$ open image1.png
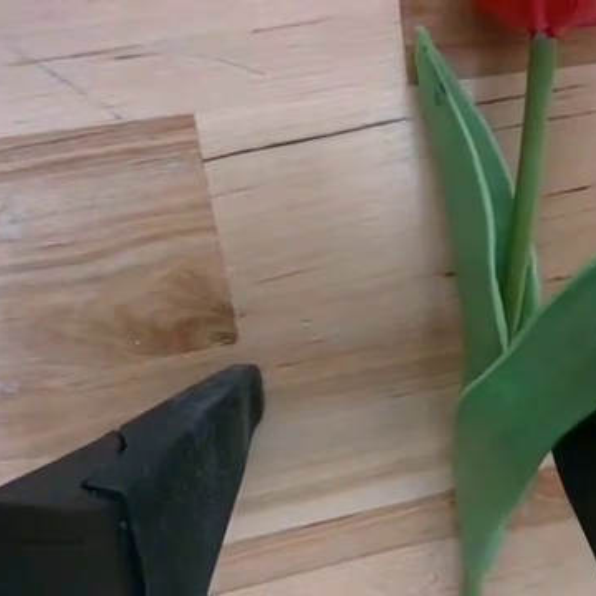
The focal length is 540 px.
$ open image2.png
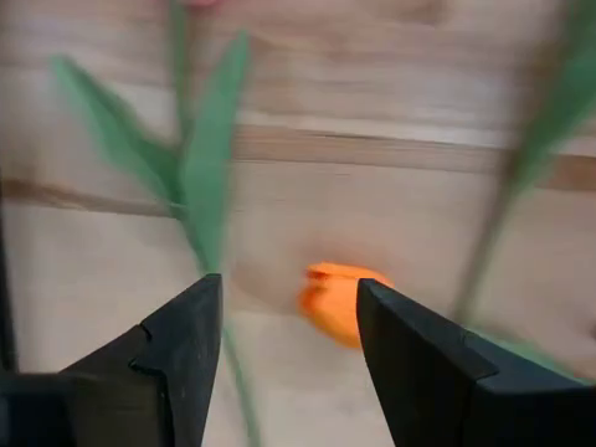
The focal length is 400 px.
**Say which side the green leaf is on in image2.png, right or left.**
left

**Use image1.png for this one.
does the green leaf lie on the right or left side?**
right

